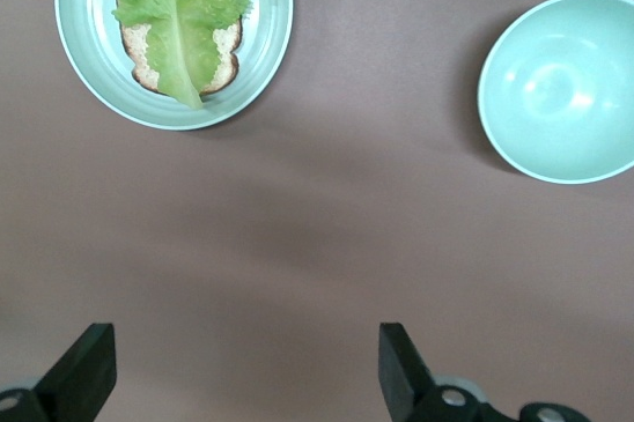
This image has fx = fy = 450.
Sideways move to line up with the pale green bowl near x=562, y=76, please. A rough figure will do. Reply in plain English. Answer: For the fingers to line up with the pale green bowl near x=562, y=76, the hand should shift 24 cm right.
Determine, in the wrist camera frame, whether the TCP must shift up or down to point straight at the pale green bowl near x=562, y=76. Reply in plain English. Answer: In the camera picture, the jaws need to travel toward the pale green bowl near x=562, y=76 by going up.
How far in front of the tool tip does the pale green bowl near x=562, y=76 sit along the gripper's axis, ignoring sideways offset? A rough figure will do. Reply in plain English. Answer: Depth-wise, along the approach, the pale green bowl near x=562, y=76 lies in front of the fingers by 20 cm.
